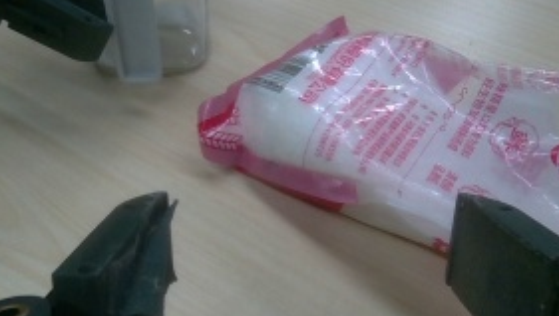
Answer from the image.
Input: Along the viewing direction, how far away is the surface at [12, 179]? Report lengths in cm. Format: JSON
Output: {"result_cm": 21}
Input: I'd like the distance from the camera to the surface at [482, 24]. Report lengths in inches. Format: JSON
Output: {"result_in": 14}
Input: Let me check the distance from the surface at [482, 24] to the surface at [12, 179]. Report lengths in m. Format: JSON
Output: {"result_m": 0.35}
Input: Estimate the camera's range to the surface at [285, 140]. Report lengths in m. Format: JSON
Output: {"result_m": 0.20}
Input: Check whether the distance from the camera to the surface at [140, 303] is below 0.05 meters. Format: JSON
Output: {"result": false}
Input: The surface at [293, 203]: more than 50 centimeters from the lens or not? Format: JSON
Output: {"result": false}
